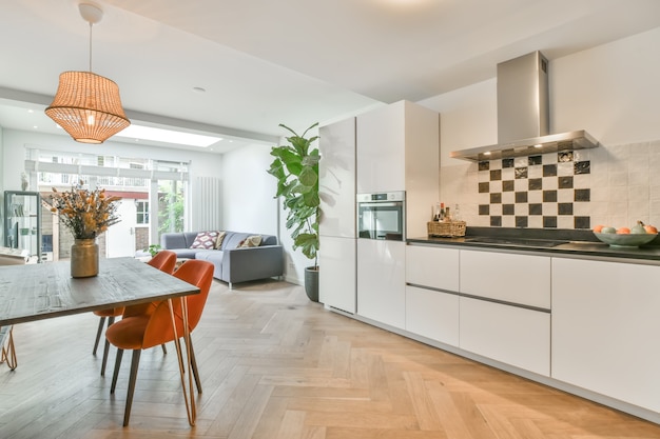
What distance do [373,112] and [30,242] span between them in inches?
232

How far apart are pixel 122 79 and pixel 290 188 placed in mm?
2170

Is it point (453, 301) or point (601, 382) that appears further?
point (453, 301)

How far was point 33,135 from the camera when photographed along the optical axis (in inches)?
215

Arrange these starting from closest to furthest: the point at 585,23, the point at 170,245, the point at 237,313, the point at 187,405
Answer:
the point at 187,405 → the point at 585,23 → the point at 237,313 → the point at 170,245

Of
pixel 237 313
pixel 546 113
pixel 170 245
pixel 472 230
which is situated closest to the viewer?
pixel 546 113

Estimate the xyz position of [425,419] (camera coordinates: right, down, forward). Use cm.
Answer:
(54, 113, 174)

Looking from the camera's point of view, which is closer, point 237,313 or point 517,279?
point 517,279

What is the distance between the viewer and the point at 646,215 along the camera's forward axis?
82.1 inches

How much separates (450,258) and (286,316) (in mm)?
1965

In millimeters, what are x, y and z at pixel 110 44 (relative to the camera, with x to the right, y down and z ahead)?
(-1861, -1482, 2611)

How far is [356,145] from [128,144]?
545 cm

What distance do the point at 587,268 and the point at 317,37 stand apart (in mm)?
2331

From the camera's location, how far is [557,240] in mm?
2471

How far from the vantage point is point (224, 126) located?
16.7 feet

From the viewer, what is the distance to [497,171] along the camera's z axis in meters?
2.85

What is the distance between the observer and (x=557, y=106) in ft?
8.16

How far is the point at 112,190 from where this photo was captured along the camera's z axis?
641 cm

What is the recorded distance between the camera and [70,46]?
2654 mm

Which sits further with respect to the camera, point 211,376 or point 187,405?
point 211,376

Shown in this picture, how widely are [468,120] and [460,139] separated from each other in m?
0.19

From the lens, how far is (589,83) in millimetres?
2338

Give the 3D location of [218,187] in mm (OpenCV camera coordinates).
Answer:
(-2676, -761, 7418)
